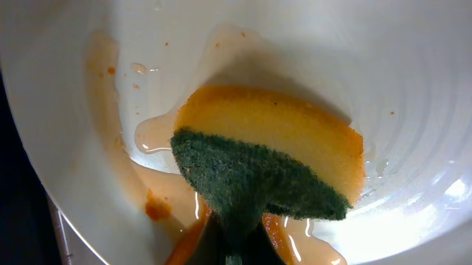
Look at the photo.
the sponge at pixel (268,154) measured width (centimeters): 4.2
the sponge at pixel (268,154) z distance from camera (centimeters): 6.4
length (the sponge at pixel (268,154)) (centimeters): 5.9
